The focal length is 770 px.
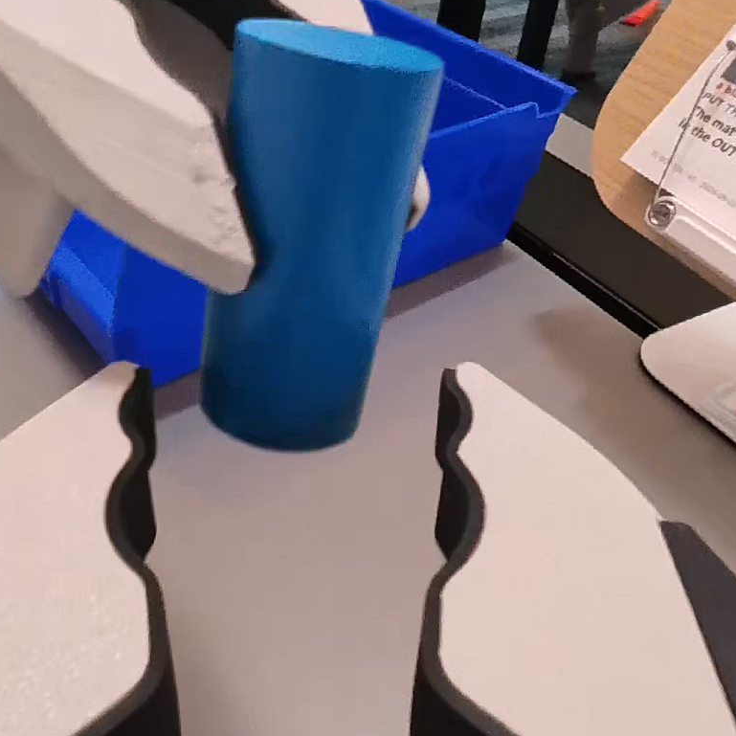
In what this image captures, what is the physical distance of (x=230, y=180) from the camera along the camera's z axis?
107 millimetres

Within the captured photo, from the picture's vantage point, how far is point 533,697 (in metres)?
0.071

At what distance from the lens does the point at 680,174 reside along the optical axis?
36.2cm

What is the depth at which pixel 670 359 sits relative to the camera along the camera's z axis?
17.54 inches

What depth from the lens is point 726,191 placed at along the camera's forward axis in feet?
1.140

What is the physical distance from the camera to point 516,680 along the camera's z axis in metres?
0.073

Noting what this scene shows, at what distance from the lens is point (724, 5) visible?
1.201 ft

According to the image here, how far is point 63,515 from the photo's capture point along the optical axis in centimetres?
8.8

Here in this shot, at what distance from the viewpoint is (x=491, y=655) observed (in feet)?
0.246
